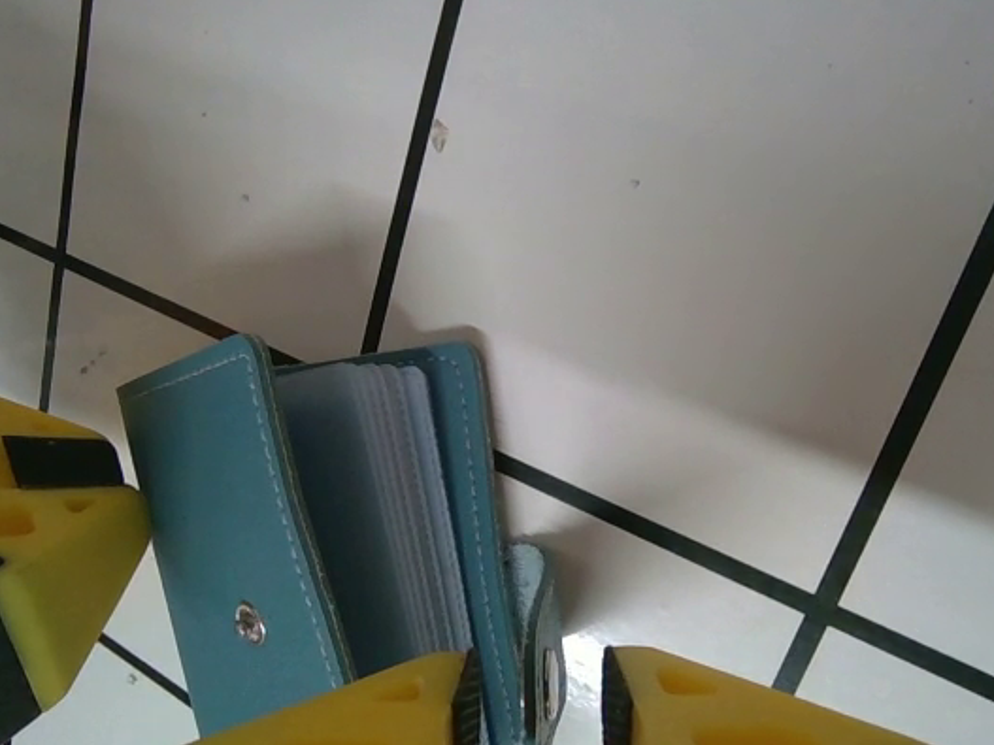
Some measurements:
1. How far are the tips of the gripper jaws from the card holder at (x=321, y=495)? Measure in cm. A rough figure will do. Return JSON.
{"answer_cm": 6}
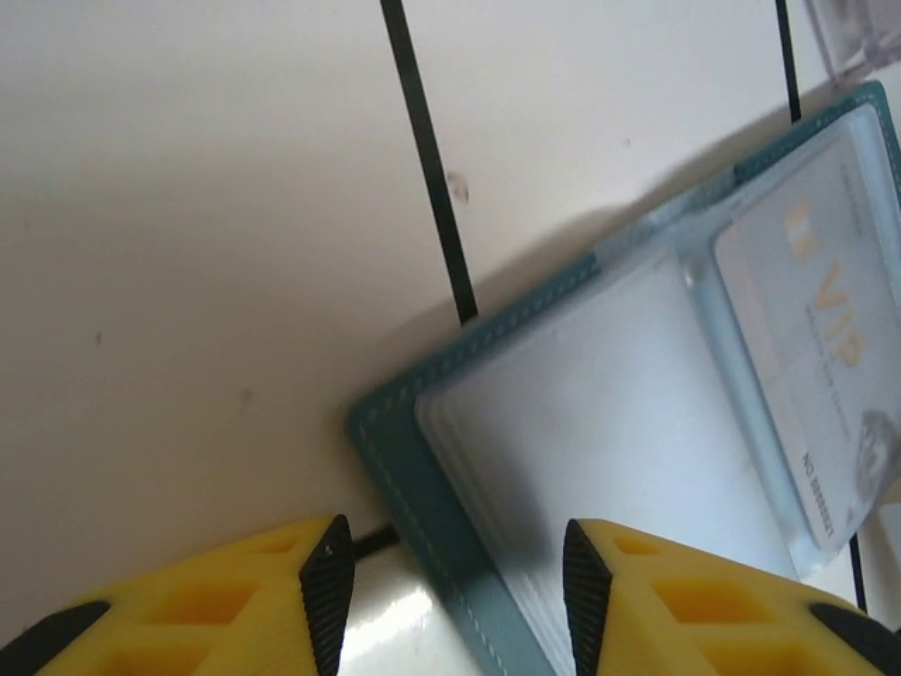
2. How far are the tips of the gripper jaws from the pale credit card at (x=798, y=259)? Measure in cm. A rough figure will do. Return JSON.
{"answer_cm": 10}
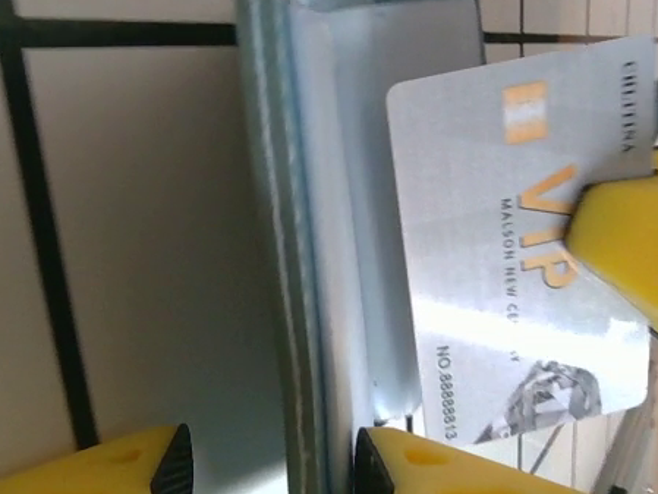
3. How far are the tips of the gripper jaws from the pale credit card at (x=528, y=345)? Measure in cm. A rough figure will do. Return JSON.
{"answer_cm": 7}
